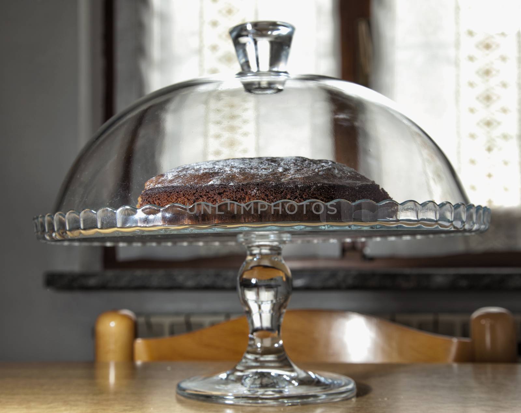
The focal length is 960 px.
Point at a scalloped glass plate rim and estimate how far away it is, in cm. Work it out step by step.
Position in the image: (346, 224)
Endpoints: (36, 224), (489, 215)
Span in the image = √((489 - 36)² + (224 - 215)²) = 453 px
Actual span ≈ 29.6 cm
Depth = focal length × actual span / span in the image = 960 × 29.6 / 453 = 62.7 cm
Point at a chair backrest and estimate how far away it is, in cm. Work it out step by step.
Position in the image: (317, 338)
Endpoints: (96, 341), (514, 338)
Span in the image = √((514 - 96)² + (341 - 338)²) = 418 px
Actual span ≈ 41.8 cm
Depth = focal length × actual span / span in the image = 960 × 41.8 / 418 = 96.0 cm
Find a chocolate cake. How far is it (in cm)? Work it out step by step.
Position in the image: (260, 181)
Endpoints: (146, 183), (383, 190)
Span in the image = √((383 - 146)² + (190 - 183)²) = 237 px
Actual span ≈ 16.1 cm
Depth = focal length × actual span / span in the image = 960 × 16.1 / 237 = 65.2 cm
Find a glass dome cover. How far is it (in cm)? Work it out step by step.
Position in the image: (250, 134)
Endpoints: (72, 165), (441, 153)
Span in the image = √((441 - 72)² + (165 - 153)²) = 369 px
Actual span ≈ 28.2 cm
Depth = focal length × actual span / span in the image = 960 × 28.2 / 369 = 73.4 cm
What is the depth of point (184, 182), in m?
0.660
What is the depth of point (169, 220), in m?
0.608
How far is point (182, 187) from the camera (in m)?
0.656
